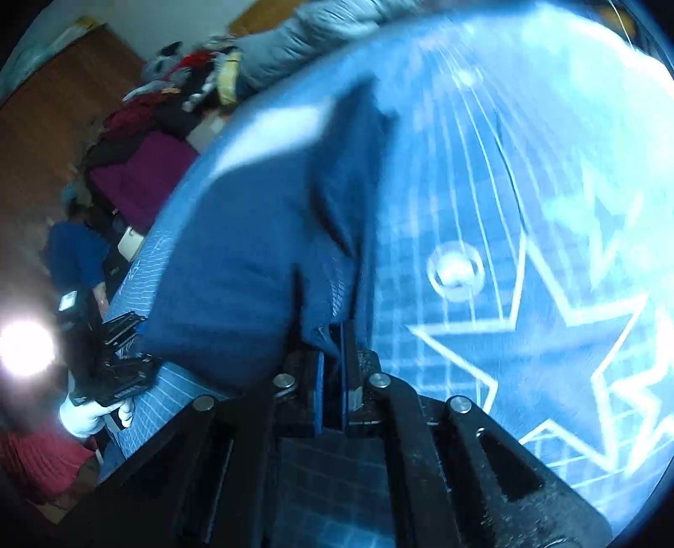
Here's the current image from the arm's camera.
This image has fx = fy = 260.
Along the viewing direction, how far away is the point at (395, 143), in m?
It's about 0.195m away.
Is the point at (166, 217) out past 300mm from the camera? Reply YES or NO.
YES
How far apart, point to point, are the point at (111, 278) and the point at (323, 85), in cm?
Close to 109.6cm.
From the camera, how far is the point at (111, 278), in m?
Looks like 0.811m.
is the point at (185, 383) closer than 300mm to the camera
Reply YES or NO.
YES
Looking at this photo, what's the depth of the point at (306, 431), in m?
Roughly 0.063m.
